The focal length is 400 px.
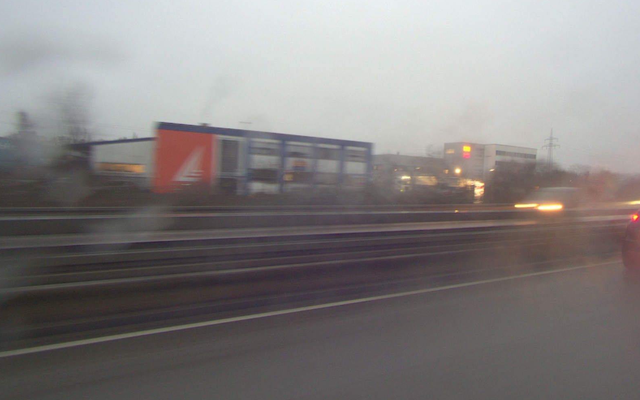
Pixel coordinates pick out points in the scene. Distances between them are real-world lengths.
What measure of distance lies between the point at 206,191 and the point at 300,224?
16.6 metres

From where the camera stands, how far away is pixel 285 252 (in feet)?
19.9

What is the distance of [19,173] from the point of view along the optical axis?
64.0 ft

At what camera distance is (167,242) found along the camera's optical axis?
19.8ft

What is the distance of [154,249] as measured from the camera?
534 centimetres

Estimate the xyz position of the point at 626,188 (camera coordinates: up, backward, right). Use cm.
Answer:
(19, -624, 503)

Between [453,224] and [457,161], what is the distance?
51.8 metres

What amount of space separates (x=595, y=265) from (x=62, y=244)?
8.23m

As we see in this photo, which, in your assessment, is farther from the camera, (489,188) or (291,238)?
(489,188)

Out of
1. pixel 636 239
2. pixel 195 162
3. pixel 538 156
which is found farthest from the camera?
pixel 195 162

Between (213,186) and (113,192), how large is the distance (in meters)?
5.51

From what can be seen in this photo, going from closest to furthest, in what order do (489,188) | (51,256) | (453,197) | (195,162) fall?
(51,256)
(453,197)
(489,188)
(195,162)

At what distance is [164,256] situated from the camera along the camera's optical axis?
539 cm

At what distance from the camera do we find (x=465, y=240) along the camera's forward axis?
7936 millimetres

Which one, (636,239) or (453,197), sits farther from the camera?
(453,197)

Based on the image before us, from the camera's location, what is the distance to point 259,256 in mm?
5904

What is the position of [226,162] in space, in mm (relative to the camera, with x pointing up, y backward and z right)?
(4044, -44861, -10277)

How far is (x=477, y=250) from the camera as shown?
8410 millimetres

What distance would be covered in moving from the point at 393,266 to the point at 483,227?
2426 mm

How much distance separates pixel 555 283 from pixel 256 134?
4170 centimetres

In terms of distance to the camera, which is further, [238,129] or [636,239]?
[238,129]

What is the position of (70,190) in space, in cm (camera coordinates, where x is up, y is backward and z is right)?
(41, -1785, -1065)

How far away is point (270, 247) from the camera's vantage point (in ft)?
19.7
